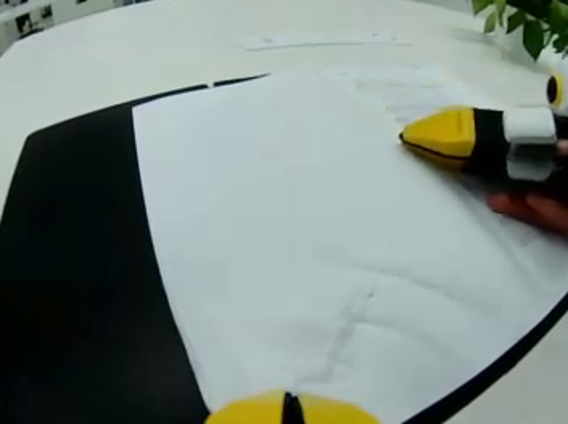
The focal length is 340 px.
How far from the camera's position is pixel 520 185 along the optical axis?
17.4 centimetres

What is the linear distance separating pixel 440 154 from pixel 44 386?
0.257 metres

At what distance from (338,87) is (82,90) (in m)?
0.273

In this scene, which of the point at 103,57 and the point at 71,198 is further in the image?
the point at 103,57

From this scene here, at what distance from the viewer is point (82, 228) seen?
0.172 m

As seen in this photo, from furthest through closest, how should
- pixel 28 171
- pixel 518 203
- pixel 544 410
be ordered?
1. pixel 28 171
2. pixel 518 203
3. pixel 544 410

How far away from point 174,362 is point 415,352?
102mm

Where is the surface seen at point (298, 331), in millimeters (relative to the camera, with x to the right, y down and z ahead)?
(6, 50, 134)

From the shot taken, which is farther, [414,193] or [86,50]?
[86,50]

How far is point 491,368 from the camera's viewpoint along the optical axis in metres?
0.125

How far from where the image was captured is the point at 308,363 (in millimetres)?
124

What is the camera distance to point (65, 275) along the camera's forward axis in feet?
0.490

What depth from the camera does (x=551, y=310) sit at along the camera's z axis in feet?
0.486

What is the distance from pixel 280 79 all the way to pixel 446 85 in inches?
7.69

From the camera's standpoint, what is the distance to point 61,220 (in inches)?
6.93

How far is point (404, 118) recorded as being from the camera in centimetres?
26.8

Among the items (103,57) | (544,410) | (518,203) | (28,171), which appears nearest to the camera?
(544,410)

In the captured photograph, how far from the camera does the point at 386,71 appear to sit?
0.350 metres

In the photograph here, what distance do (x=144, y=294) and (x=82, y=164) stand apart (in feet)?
0.428

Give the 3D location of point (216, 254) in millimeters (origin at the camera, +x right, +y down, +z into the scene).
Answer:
(-33, 21, 162)

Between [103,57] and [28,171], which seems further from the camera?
[103,57]

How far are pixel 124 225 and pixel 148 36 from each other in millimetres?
422

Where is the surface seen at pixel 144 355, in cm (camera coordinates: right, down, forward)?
(-6.0, 6.0, 12.5)
